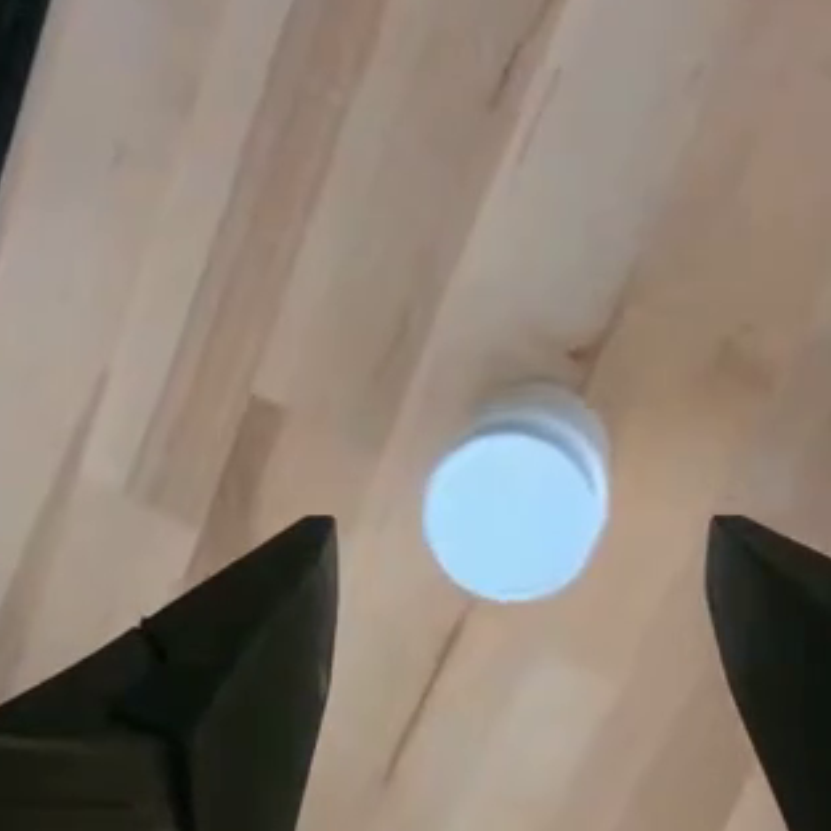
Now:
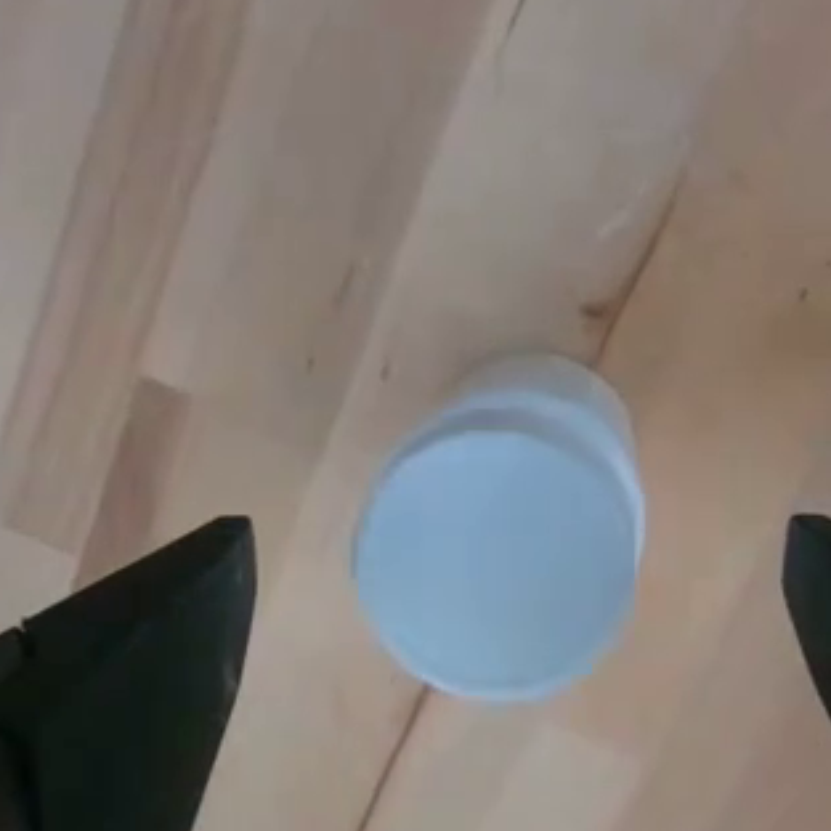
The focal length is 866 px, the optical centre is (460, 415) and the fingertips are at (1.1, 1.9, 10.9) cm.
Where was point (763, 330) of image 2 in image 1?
[698, 370]
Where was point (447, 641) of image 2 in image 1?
[479, 581]
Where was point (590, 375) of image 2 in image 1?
[576, 399]
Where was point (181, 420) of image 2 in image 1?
[280, 428]
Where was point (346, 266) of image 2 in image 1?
[403, 315]
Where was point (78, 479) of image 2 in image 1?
[202, 470]
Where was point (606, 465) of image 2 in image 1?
[586, 464]
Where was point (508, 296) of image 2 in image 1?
[517, 341]
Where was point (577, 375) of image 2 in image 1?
[567, 399]
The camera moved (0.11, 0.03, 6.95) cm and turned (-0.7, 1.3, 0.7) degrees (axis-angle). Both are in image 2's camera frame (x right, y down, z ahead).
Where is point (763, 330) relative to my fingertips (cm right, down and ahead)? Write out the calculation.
In image 1: (698, 370)
Lens distortion: small
With the camera's turn undone = (698, 370) rotated by (0.7, -1.3, -0.7) degrees = (677, 357)
Shift in x = 677 - 763 = -86 px
Pixels from centre = 677 - 460 = 217 px
Depth = (focal length · move right - pixels from centre · move ahead) / shift = (866 · 0.11 - 217 · 6.95) / (-86) = (95.26 - 1508.15) / (-86) = -1412.89 / (-86) = 16.4 cm
Right of the camera = (x - centre x) · depth / focal length = (763 - 460) · 16.4 / 866 = 5.7 cm
Down from the camera = (y - centre y) · depth / focal length = (330 - 415) · 16.4 / 866 = -1.6 cm
From the fingertips = (right, down, depth) - fingertips = (5.7, -1.6, 16.4) - (1.1, 1.9, 10.9) = (4.6, -3.5, 5.5) cm
If I closed now, would that point be between the fingertips? no
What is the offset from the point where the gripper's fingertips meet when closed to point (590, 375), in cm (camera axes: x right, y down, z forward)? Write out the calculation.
In image 1: (576, 399)
Lens distortion: small
With the camera's turn undone = (576, 399) rotated by (0.7, -1.3, -0.7) degrees = (556, 387)
Shift in x = 556 - 590 = -34 px
Pixels from centre = 556 - 460 = 96 px
Depth = (focal length · move right - pixels from centre · move ahead) / shift = (866 · 0.11 - 96 · 6.95) / (-34) = (95.26 - 667.2) / (-34) = -571.94 / (-34) = 16.8 cm
Right of the camera = (x - centre x) · depth / focal length = (590 - 460) · 16.8 / 866 = 2.5 cm
Down from the camera = (y - centre y) · depth / focal length = (375 - 415) · 16.8 / 866 = -0.8 cm
From the fingertips = (right, down, depth) - fingertips = (2.5, -0.8, 16.8) - (1.1, 1.9, 10.9) = (1.4, -2.7, 5.9) cm
If I closed now, would that point be between the fingertips? no
